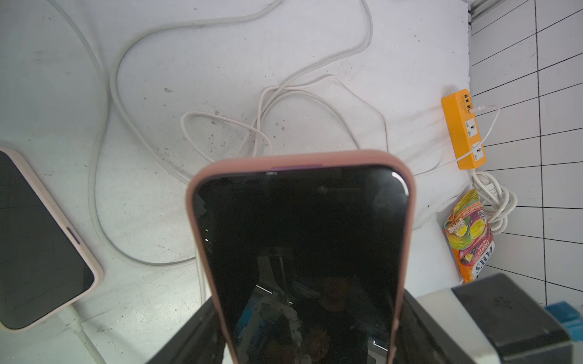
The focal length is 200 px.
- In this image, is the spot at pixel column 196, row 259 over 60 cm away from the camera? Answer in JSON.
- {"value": false}
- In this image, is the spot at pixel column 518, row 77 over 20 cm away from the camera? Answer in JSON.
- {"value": true}
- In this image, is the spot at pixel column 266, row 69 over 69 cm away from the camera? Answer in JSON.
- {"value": false}
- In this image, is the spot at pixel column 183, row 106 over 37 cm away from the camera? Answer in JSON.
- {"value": false}
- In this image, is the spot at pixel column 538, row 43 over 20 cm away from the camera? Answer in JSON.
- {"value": true}
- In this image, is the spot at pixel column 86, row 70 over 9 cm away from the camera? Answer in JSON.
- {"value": true}
